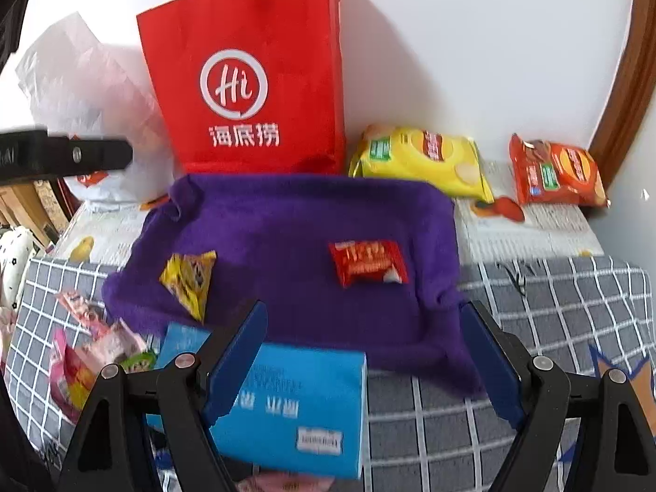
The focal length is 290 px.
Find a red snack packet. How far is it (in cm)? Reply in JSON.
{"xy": [372, 261], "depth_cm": 26.6}
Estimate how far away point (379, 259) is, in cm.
26.8
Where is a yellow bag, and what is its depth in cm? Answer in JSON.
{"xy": [406, 153], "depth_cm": 36.0}
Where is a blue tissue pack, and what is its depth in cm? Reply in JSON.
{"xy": [300, 407], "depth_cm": 14.5}
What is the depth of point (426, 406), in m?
0.19
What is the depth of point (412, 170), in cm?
34.9
